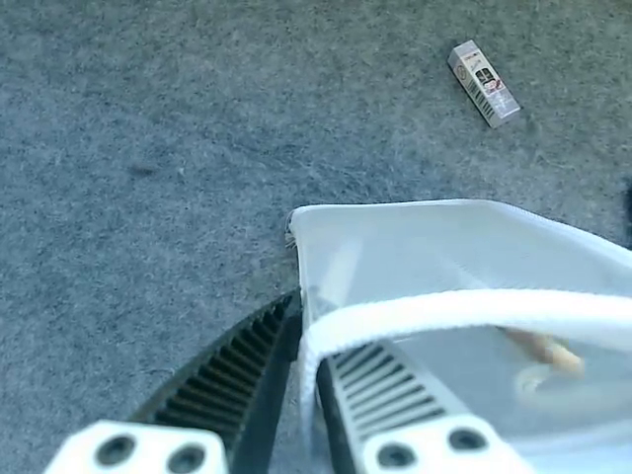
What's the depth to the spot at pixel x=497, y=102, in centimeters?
Roughly 28.9 centimeters
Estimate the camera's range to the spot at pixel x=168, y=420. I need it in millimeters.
Roughly 87 millimeters
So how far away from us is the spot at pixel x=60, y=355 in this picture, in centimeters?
Roughly 27.3 centimeters
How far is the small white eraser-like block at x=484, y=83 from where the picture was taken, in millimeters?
Roughly 291 millimeters
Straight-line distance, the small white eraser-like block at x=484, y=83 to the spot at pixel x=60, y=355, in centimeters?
Roughly 31.6 centimeters
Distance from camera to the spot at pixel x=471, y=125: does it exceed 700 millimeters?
No
